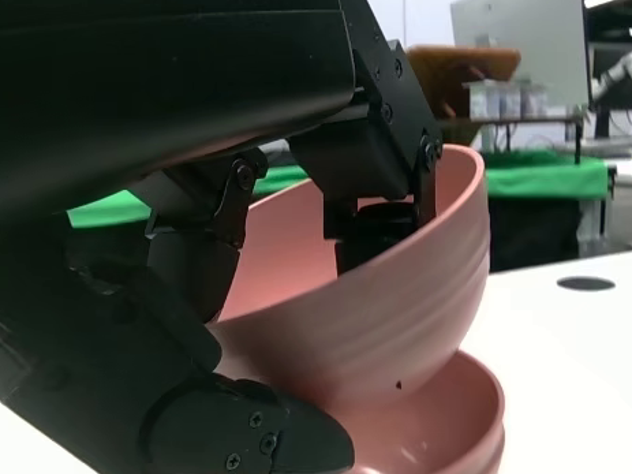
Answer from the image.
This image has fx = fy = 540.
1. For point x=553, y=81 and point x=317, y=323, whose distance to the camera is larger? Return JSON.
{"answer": "point x=553, y=81"}
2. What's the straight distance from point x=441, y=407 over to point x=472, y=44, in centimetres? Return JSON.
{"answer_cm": 158.4}
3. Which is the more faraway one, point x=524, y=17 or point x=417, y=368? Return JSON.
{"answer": "point x=524, y=17"}
